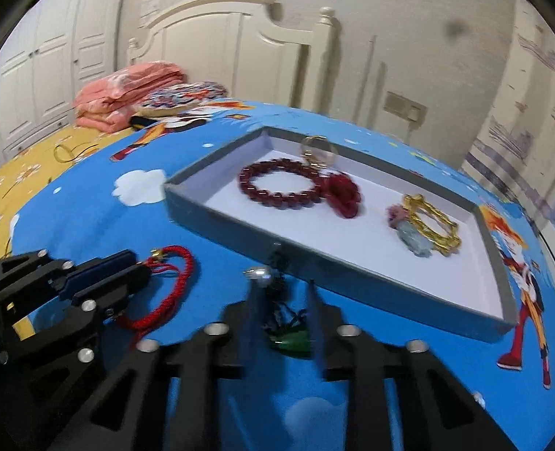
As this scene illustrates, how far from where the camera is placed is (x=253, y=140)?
24.6 cm

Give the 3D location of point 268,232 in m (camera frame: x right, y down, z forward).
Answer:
(-0.005, 0.004, 0.124)

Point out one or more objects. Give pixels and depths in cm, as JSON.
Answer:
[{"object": "green pendant", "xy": [291, 343], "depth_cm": 10.3}, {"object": "silver pearl bead", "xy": [259, 274], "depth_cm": 11.9}, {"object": "tray", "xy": [244, 229], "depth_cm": 13.0}]

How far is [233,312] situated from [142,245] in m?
0.102

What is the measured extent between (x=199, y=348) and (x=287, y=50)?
103.9 cm

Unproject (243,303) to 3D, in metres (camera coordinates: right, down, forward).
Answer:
(-0.015, 0.035, 0.095)

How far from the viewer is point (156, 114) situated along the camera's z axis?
653 mm

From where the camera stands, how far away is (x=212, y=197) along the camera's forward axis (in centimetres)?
19.1

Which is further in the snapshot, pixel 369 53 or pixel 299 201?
pixel 369 53

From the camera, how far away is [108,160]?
9.54 inches

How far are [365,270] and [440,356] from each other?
0.087 metres

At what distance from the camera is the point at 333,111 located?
0.870 meters

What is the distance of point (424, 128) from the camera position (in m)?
0.713

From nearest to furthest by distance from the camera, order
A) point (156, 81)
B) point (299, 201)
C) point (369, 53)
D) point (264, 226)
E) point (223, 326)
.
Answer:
point (223, 326) → point (264, 226) → point (299, 201) → point (369, 53) → point (156, 81)

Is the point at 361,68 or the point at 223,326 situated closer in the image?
the point at 223,326

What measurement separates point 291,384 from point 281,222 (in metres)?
0.118

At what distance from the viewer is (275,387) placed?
0.294 ft

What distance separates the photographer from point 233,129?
0.333 metres
